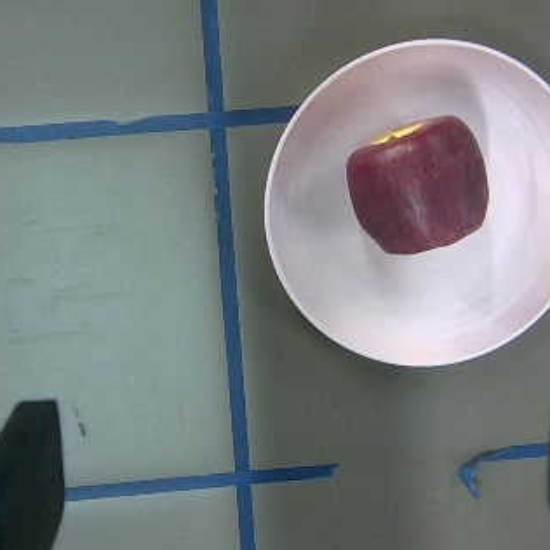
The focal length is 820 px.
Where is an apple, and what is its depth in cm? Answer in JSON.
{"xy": [422, 181], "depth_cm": 42.4}
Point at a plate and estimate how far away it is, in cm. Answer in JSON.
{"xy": [510, 277], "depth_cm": 51.3}
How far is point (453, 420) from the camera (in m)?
0.540
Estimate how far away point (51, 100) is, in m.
0.489
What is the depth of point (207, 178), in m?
0.502
